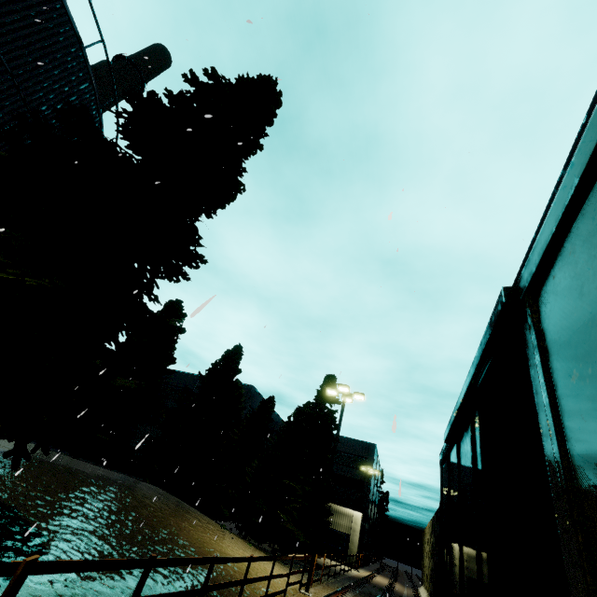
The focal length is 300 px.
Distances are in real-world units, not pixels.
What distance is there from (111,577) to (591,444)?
9.22 m

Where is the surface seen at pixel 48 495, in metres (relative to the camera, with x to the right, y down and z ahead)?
(-7.89, 6.24, 9.44)

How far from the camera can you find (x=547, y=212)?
7.18 feet

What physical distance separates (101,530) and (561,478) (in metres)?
11.8

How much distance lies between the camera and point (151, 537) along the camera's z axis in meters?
10.4

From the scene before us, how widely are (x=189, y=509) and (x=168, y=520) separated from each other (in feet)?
23.6

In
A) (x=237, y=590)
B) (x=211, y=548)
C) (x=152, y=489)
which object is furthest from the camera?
(x=152, y=489)

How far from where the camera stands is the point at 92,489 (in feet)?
41.0

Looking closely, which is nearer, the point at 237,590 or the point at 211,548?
the point at 237,590

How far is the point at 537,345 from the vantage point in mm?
2240

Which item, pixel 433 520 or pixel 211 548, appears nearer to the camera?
pixel 433 520

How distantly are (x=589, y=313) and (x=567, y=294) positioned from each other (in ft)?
0.98

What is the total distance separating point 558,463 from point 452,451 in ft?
16.5

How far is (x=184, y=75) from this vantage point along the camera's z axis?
34.4 feet

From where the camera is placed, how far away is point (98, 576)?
20.9 ft

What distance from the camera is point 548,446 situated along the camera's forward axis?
205cm

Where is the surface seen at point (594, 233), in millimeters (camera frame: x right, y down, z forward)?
(1684, -369, 1697)

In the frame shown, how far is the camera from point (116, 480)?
52.8 ft

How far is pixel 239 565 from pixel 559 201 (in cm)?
1648

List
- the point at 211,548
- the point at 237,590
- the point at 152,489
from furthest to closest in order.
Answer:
the point at 152,489 → the point at 211,548 → the point at 237,590

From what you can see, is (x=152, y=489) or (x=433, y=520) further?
(x=152, y=489)

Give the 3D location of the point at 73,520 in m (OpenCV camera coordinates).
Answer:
(-6.46, 6.35, 8.55)

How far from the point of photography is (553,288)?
2.15 m
